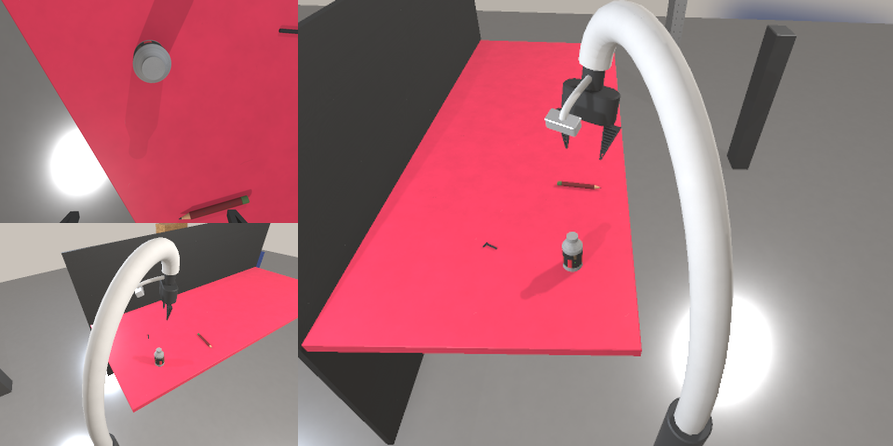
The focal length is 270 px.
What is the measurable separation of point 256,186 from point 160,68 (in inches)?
14.00

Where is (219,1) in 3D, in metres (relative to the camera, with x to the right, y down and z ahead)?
(0.113, -0.177, 0.430)

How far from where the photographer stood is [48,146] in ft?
3.97

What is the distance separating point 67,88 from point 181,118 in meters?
0.20

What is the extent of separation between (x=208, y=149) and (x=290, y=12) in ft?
0.91

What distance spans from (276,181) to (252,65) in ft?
0.84

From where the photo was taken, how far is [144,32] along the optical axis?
1.449ft

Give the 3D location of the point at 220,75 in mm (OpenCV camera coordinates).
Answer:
(125, -63, 470)

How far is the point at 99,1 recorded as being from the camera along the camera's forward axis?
1.390 feet

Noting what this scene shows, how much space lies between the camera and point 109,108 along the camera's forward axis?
1.580 ft

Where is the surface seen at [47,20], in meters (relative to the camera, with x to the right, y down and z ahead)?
(-0.157, -0.142, 0.430)

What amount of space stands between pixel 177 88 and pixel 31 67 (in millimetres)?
813

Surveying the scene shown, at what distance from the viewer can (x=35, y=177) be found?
49.50 inches

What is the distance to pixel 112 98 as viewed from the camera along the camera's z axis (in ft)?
1.56

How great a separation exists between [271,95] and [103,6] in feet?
1.08

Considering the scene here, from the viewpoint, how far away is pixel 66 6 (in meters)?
0.42

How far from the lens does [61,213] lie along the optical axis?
1328 millimetres

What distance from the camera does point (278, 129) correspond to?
510 millimetres
